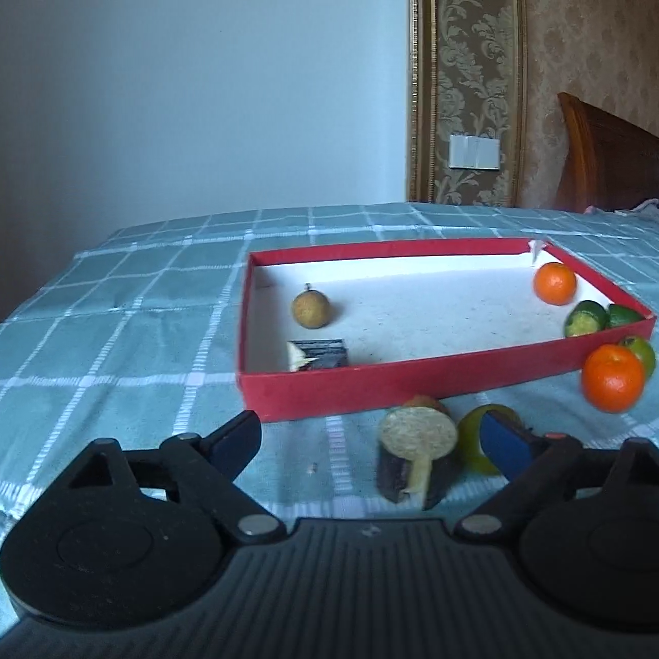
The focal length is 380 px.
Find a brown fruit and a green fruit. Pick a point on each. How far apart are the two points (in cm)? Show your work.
Brown fruit: pixel (309, 307), depth ≈ 27.2 cm
Green fruit: pixel (586, 319), depth ≈ 25.7 cm
Gap in the image plane ≈ 20.9 cm
Depth gap = 27.2 − 25.7 = 1.5 cm
Straight-line distance = √(gap in the image plane² + depth gap²) = √(20.9² + 1.5²) = 21.0 cm
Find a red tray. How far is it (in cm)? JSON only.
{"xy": [420, 305], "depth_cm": 32.0}
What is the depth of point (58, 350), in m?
0.247
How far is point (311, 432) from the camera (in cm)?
19.7
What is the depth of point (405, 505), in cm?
15.6
